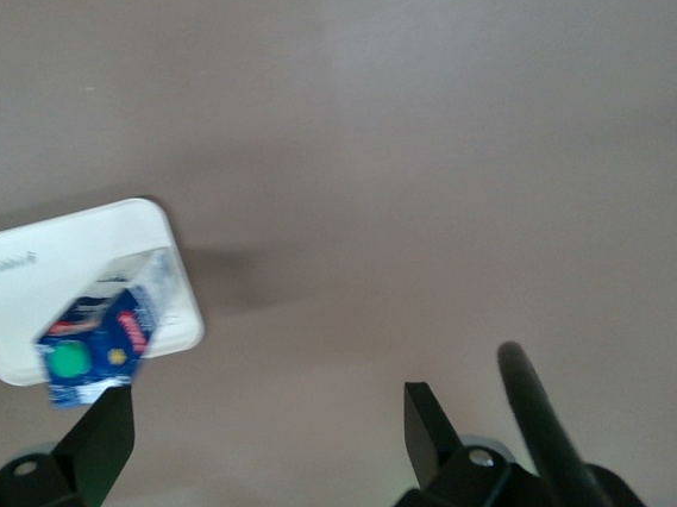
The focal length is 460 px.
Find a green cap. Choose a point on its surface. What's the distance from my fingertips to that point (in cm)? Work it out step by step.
Where the fingertips would meet: at (268, 390), depth ≈ 16.4 cm
Green cap: at (67, 361), depth ≈ 40.8 cm
Ahead = object depth - fingertip depth = 40.8 - 16.4 = 24.4 cm
Right of the fingertips ≈ -19.6 cm
Down from the fingertips ≈ 6.3 cm
Total distance = √(ahead² + right² + down²) = √(24.4² + (-19.6)² + 6.3²) = 31.9 cm
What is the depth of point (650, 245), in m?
0.59
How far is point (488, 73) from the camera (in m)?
0.54
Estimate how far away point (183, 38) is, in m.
0.53
